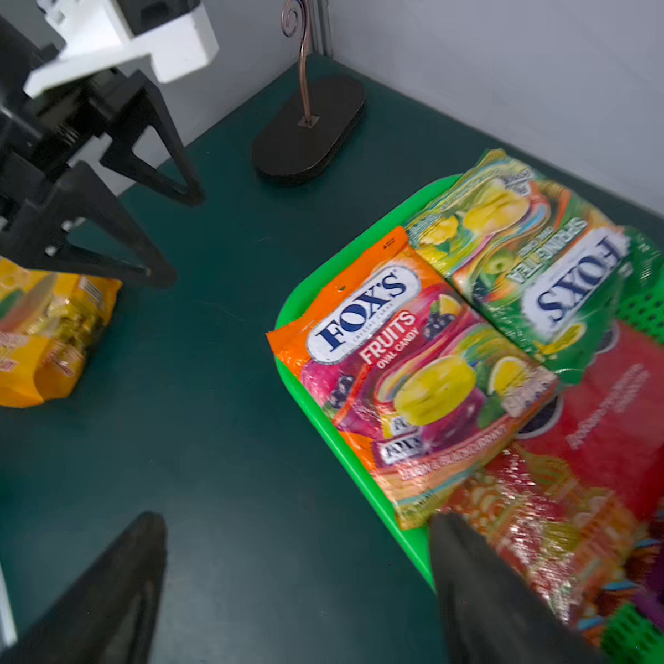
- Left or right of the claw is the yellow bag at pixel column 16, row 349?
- left
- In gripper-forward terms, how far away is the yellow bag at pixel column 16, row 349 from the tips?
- It's 11.5 in.
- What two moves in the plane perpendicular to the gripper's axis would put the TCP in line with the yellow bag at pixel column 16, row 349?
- Go 12.0 in to the left and 4.7 in down.
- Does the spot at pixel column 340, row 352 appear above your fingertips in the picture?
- Yes.
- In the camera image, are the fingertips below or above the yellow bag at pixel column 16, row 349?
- In the camera image, the fingertips are below the yellow bag at pixel column 16, row 349.
